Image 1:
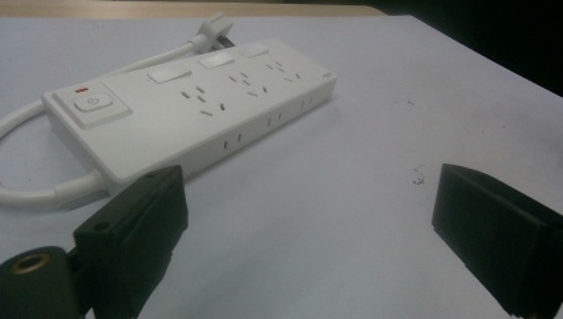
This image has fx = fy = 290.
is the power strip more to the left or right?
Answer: Left
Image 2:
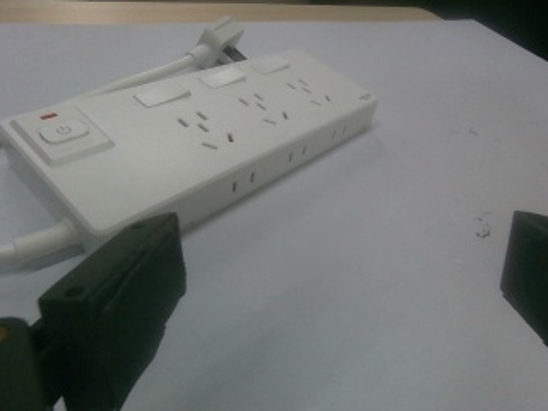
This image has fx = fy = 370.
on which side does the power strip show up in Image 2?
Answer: Left
